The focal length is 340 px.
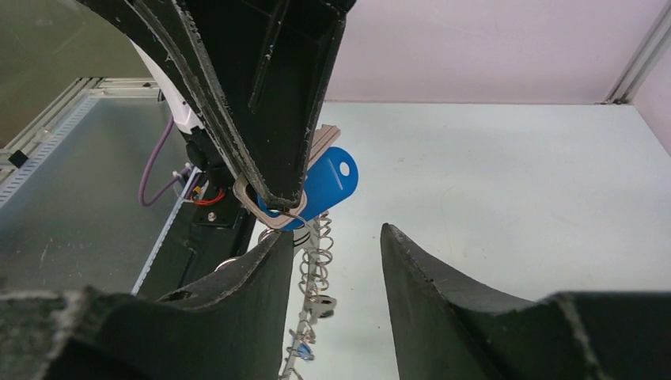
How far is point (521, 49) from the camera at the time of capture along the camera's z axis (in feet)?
2.236

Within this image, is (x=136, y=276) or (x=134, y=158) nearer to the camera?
(x=136, y=276)

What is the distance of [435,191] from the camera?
57.7cm

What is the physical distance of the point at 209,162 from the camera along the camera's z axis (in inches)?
20.55

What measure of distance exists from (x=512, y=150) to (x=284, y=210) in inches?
24.18

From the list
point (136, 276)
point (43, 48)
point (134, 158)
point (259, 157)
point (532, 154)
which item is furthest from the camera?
point (43, 48)

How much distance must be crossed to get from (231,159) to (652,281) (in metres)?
0.584

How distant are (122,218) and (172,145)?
18.4 cm

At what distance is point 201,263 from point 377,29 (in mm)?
550

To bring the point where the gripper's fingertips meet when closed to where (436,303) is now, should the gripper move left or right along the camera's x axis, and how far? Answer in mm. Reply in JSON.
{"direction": "right", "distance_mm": 21}

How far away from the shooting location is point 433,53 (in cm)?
71.1

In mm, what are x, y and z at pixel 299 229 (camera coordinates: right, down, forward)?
(-15, 14, 130)

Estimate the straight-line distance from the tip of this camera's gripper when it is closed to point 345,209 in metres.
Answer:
0.417

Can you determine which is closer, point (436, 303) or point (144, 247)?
point (436, 303)

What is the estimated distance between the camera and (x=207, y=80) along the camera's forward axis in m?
0.111

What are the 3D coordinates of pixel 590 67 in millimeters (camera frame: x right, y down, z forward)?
(520, -255, 693)

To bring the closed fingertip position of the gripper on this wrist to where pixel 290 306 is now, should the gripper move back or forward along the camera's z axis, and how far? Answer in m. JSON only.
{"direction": "forward", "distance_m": 0.318}

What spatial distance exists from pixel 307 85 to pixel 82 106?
0.927 m

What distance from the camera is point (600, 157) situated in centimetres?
59.6

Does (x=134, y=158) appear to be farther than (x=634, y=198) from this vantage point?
Yes

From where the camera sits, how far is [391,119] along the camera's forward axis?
0.704m

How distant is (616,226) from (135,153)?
34.07 inches

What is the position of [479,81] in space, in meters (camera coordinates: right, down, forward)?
(0.312, -0.243, 0.746)

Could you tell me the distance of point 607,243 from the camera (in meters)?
0.493

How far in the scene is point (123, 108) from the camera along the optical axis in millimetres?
797

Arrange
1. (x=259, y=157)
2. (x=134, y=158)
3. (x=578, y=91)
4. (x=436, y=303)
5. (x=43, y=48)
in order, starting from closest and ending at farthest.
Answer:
(x=436, y=303) → (x=259, y=157) → (x=134, y=158) → (x=578, y=91) → (x=43, y=48)

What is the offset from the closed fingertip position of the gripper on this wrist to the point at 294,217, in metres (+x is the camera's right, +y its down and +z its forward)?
(-0.015, -0.008, -0.030)
